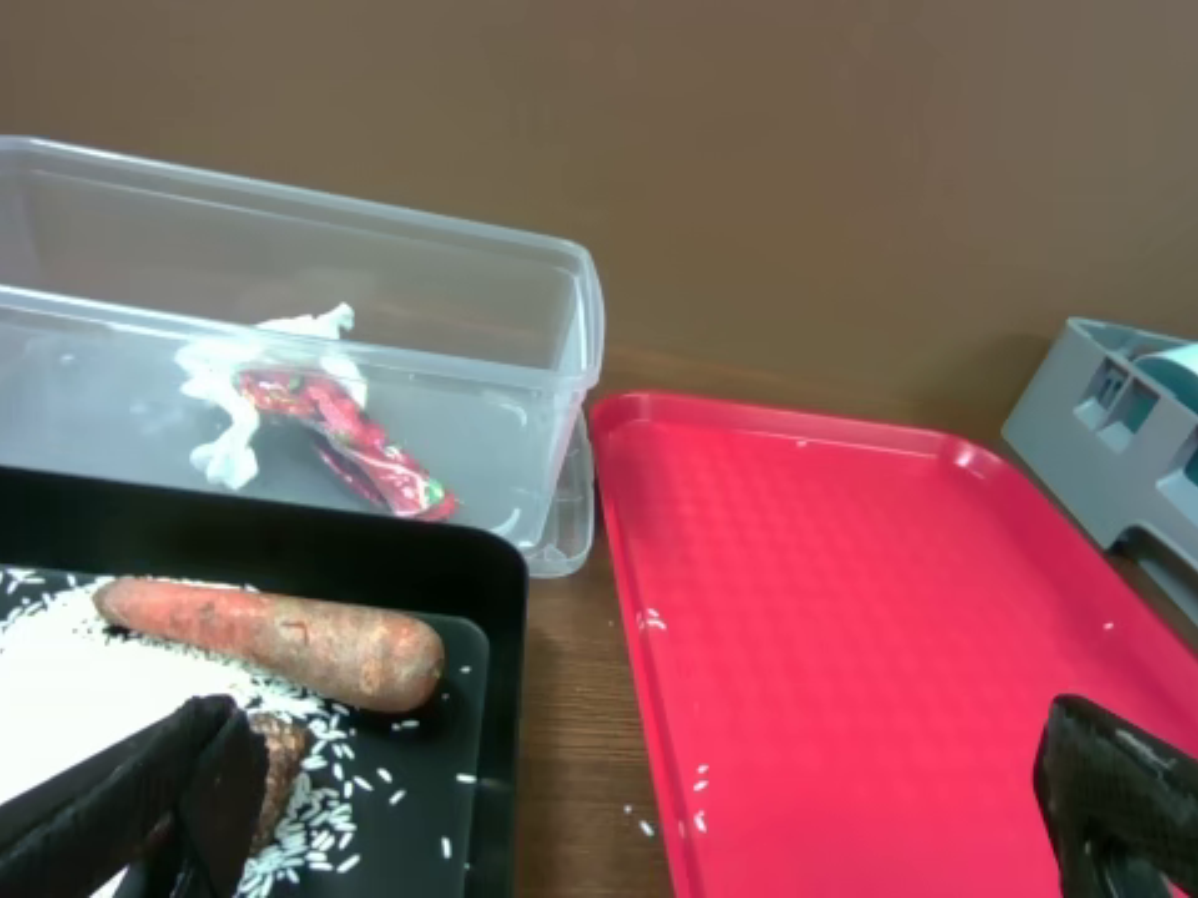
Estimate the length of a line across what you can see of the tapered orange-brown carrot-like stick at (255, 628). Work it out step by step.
Actual span ~ 13.0 cm
Endpoints: (98, 589), (439, 675)
Span in the image = sqrt((439 - 98)**2 + (675 - 589)**2) = 352 px
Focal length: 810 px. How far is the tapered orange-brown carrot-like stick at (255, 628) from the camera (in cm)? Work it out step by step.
Depth = focal length * actual span / span in the image = 810 * 13.0 / 352 = 29.9 cm
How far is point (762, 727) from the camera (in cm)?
32.7
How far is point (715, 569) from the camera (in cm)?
40.9
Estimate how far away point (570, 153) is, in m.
0.55
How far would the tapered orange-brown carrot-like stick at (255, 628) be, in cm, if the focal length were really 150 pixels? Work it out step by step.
Depth = focal length * actual span / span in the image = 150 * 13.0 / 352 = 5.5 cm
